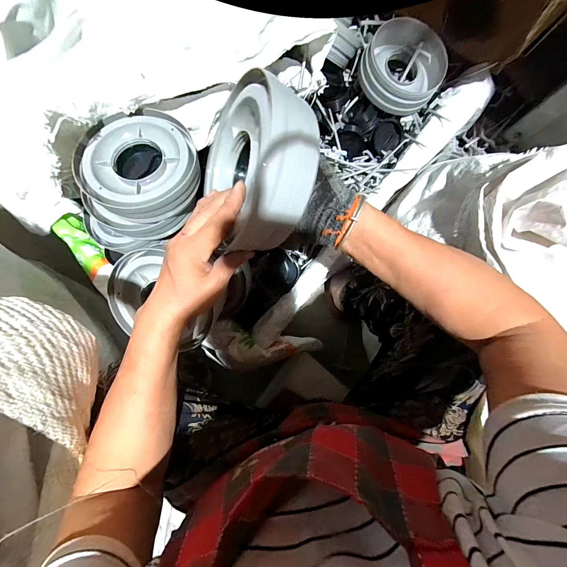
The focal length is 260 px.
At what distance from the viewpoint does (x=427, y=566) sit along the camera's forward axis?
5.70 inches

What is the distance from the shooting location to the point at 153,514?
0.865 ft

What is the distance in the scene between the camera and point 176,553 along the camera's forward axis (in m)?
0.21

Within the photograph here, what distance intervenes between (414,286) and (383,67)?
1.665 feet

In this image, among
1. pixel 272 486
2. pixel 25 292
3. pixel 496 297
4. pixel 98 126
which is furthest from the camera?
pixel 25 292

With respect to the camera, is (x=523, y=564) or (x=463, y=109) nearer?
(x=523, y=564)

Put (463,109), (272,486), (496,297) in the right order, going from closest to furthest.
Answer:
(272,486) → (496,297) → (463,109)

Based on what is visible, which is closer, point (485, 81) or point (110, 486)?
point (110, 486)

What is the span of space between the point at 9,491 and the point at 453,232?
0.67 m

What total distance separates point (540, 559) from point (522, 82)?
83.2 cm

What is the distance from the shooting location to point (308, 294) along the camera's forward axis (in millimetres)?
525

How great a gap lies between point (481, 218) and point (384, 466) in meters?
0.32

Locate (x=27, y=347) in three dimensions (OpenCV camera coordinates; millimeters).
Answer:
(-177, 45, 178)

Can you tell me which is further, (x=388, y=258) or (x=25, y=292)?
(x=25, y=292)

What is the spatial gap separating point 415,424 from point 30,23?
0.76 meters

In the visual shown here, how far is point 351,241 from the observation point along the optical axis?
0.928 feet

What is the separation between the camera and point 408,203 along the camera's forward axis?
1.687ft

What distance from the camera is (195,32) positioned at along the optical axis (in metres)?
0.39

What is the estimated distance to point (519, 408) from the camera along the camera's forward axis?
181 mm

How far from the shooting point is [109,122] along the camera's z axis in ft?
1.23

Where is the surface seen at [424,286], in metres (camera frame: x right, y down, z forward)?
(0.139, 0.003, 0.261)

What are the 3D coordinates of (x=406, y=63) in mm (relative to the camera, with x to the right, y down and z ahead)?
(253, -452, 541)

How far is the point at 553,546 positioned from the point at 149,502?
31.2cm
